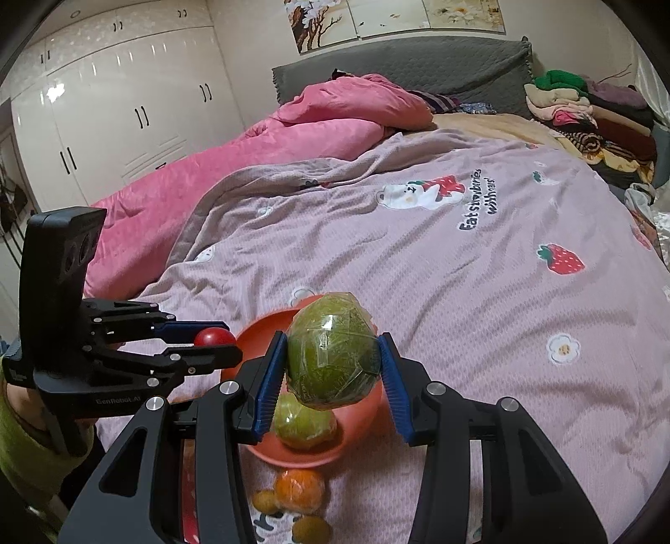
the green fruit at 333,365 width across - 0.039 m
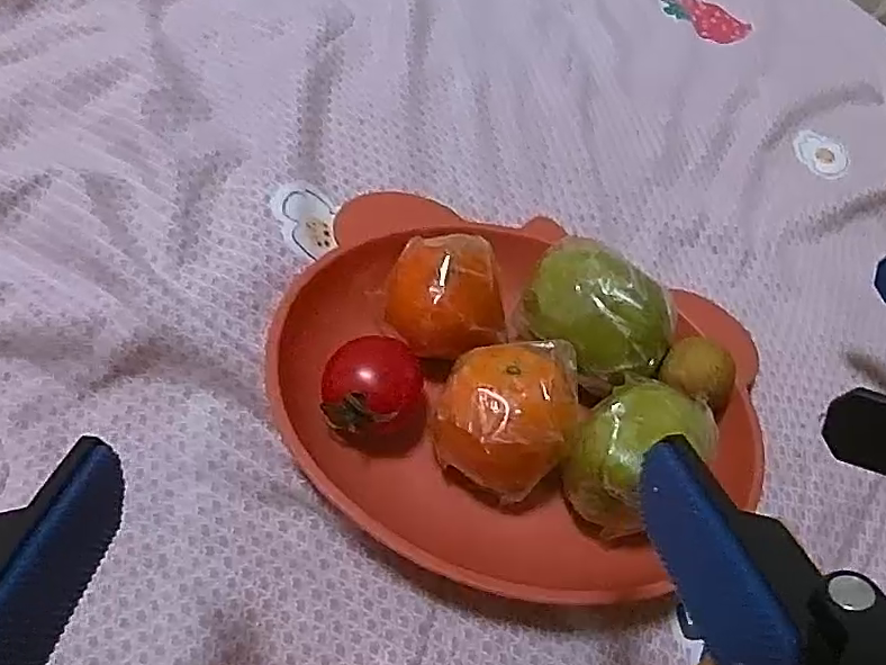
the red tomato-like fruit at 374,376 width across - 0.029 m
